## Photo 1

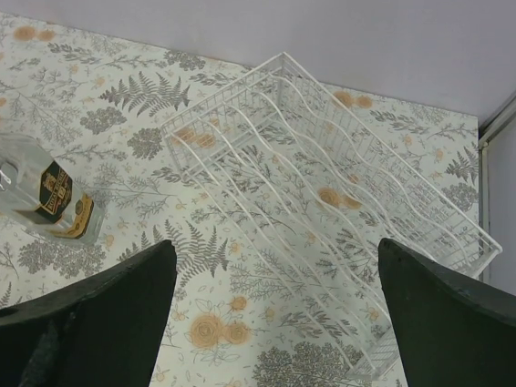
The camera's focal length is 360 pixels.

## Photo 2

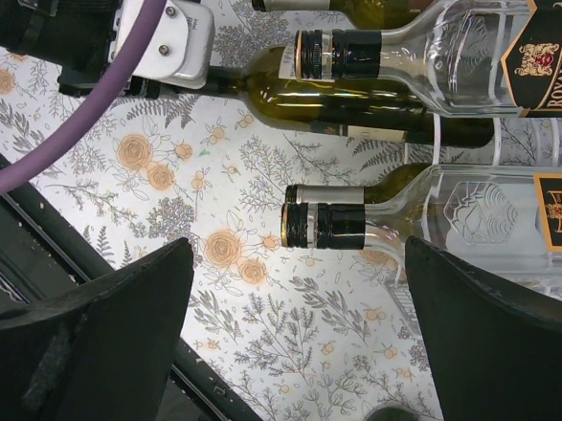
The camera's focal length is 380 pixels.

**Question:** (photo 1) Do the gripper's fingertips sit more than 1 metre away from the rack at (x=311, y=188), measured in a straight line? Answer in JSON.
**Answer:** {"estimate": false}

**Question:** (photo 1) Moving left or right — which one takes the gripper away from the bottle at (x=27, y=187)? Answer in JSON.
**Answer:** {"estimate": "right"}

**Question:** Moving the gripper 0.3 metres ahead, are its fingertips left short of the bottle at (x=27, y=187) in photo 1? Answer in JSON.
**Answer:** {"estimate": false}

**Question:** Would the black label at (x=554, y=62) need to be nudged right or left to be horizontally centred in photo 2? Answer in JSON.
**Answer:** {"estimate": "left"}

